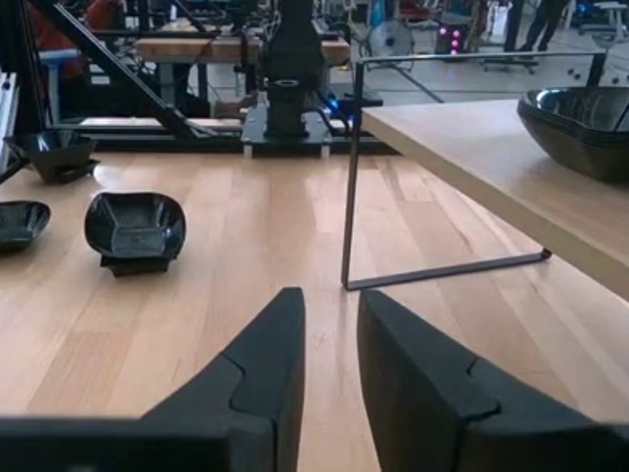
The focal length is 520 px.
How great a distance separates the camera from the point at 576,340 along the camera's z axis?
420 millimetres

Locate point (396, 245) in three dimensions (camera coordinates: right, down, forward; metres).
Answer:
(0.083, 0.010, 0.545)

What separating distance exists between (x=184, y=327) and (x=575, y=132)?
0.302 m

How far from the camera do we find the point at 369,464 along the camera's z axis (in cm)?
30.6

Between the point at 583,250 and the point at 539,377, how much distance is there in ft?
0.663

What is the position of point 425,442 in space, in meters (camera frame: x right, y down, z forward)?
(0.015, 0.028, 0.073)

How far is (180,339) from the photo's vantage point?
399mm

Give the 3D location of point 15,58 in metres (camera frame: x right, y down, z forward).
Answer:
(-0.442, -0.261, 0.745)

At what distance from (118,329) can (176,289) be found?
69 millimetres

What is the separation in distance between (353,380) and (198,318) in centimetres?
13.9

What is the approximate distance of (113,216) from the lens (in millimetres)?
488

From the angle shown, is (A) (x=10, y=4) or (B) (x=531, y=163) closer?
(B) (x=531, y=163)

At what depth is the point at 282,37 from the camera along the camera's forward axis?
2.210 ft

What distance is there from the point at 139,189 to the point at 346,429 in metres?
0.452

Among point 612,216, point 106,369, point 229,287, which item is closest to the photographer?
point 612,216

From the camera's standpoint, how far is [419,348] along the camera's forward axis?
0.079 meters

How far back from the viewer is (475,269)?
509 millimetres

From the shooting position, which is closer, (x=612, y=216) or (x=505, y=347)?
(x=612, y=216)

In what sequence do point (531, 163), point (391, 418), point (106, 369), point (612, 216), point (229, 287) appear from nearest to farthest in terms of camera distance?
point (391, 418)
point (612, 216)
point (531, 163)
point (106, 369)
point (229, 287)

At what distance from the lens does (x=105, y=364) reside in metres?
0.368

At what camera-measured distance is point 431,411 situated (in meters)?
0.070

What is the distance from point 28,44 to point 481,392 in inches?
33.85

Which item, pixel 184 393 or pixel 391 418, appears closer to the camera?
pixel 184 393
